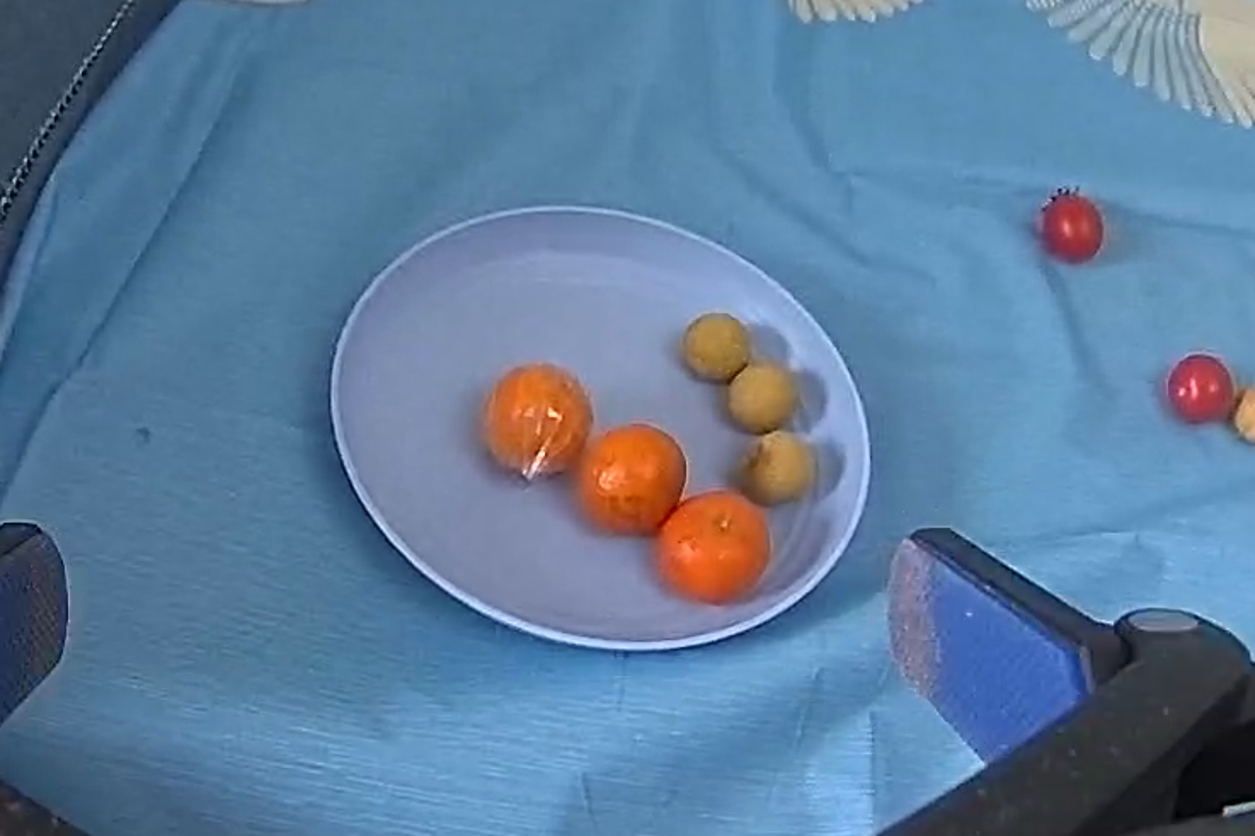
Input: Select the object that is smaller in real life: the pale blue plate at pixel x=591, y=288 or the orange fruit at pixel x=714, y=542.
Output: the orange fruit
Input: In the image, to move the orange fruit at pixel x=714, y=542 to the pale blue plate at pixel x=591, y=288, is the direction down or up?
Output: up
